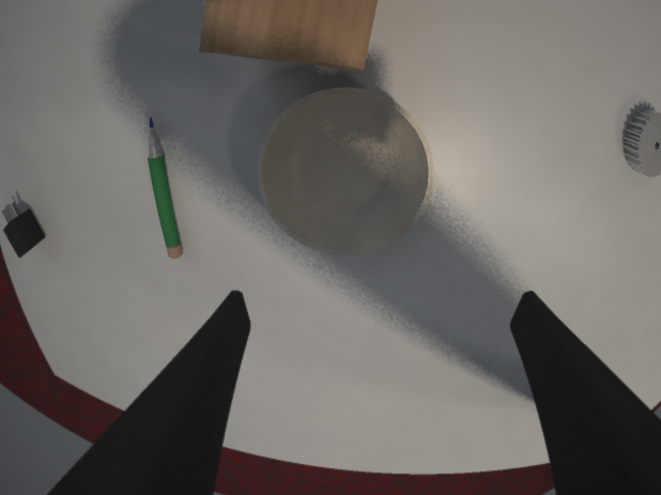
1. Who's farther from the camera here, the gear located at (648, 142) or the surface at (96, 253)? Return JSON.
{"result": "surface at (96, 253)"}
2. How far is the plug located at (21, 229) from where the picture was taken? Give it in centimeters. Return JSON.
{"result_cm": 20.5}
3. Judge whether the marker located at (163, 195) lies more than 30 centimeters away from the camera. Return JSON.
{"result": false}
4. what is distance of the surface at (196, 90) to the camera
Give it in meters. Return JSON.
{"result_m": 0.171}
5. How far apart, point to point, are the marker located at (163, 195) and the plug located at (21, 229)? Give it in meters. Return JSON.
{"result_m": 0.179}
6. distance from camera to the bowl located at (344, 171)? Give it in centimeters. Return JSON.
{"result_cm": 18.9}
